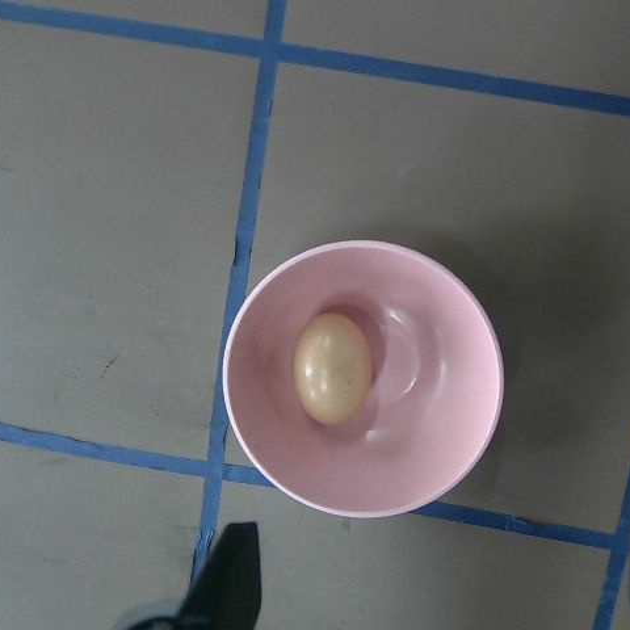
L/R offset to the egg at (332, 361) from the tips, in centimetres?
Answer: left: 4.4
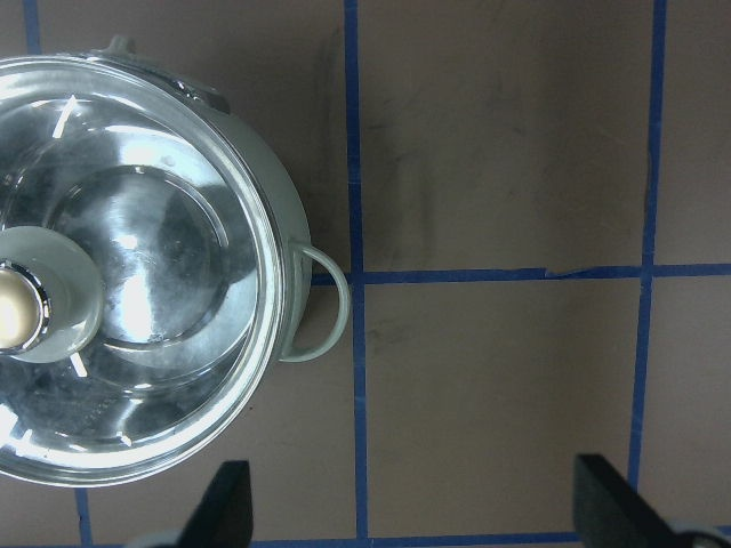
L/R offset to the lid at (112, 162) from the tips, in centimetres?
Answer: left: 17.8
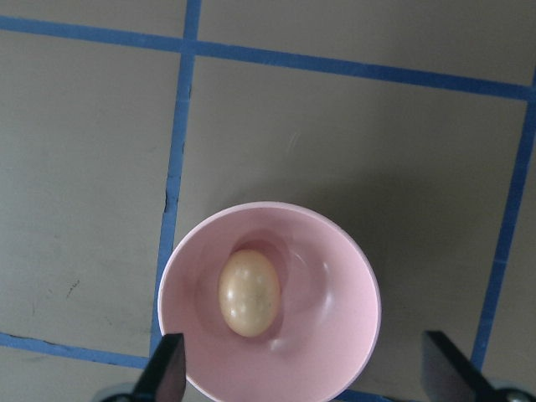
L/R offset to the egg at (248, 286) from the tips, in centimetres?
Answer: left: 2.7
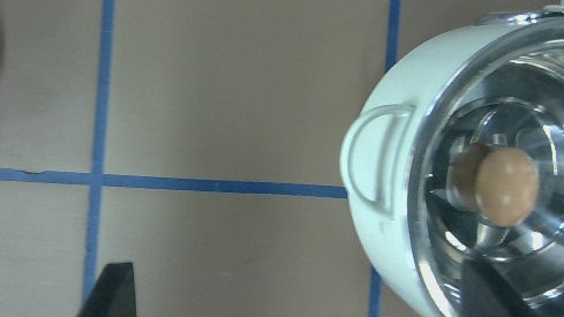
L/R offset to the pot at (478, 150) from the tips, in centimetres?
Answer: right: 16.2
